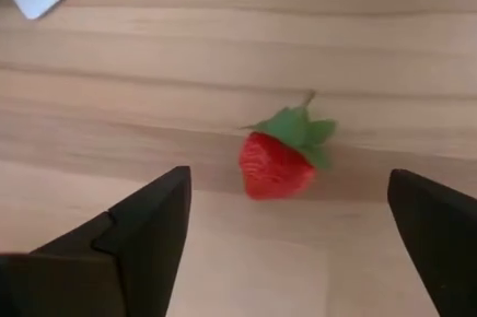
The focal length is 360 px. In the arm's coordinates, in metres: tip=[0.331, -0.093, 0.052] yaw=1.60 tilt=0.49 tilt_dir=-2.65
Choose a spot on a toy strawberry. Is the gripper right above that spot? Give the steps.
Toy strawberry: pixel (278, 157)
Going straight down, the gripper lands at: (299, 176)
Error right in the picture ≈ -0.008 m
Error up in the picture ≈ 0.007 m
Picture right, in the arm's axes = (cos(yaw), sin(yaw)) = (cos(1.60), sin(1.60)) = (-0.029, 1.000)
Picture up, in the arm's axes = (-sin(yaw), cos(yaw)) = (-1.000, -0.029)
Move = error right × picture right + error up × picture up = -0.008 × (-0.029, 1.000) + 0.007 × (-1.000, -0.029) = (-0.007, -0.008) m
Goal = tip + move = (0.331, -0.093) + (-0.007, -0.008) = (0.324, -0.101) m
Length of the move = √((-0.007)² + (-0.008)²) = 0.011 m
Lined up (within 0.02 m)? 0.011 < 0.02, so yes
